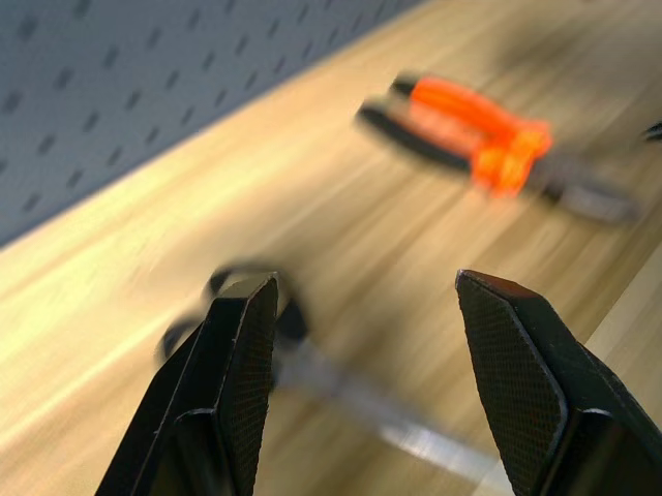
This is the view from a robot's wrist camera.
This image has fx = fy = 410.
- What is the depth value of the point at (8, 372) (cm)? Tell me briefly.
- It's roughly 17.3 cm from the lens.
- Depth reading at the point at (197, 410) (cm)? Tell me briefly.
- Looks like 6.0 cm.
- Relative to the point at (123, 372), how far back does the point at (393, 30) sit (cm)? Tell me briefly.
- Around 13.6 cm, I think.
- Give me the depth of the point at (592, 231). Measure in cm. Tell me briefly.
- Its depth is about 19.4 cm.
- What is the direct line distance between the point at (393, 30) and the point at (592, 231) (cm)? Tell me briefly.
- Approximately 20.8 cm.
